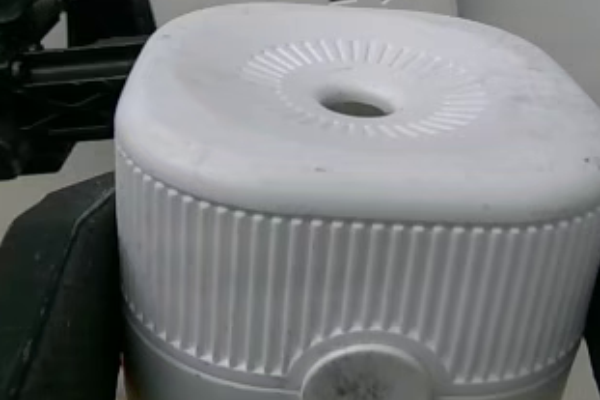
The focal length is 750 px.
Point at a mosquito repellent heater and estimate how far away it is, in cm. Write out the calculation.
Pixel: (357, 147)
Opposite edges: (122, 288), (593, 288)
Size in pixels = 593 − 122 = 471 px
Physical size ≈ 5.0 cm
Depth = focal length × physical size / size in pixels = 750 × 5.0 / 471 = 8.0 cm
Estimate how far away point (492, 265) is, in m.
0.071
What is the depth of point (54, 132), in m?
0.212
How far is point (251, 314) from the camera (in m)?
0.072
